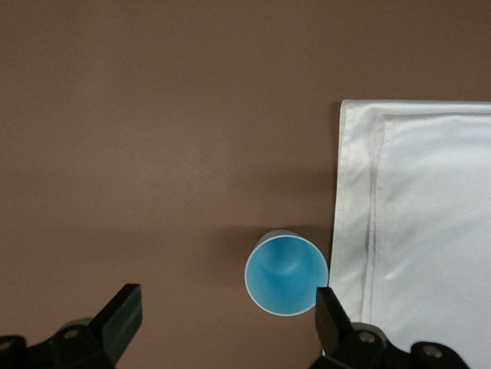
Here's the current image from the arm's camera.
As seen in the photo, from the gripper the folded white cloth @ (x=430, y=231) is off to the right.
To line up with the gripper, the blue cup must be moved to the left in this image.
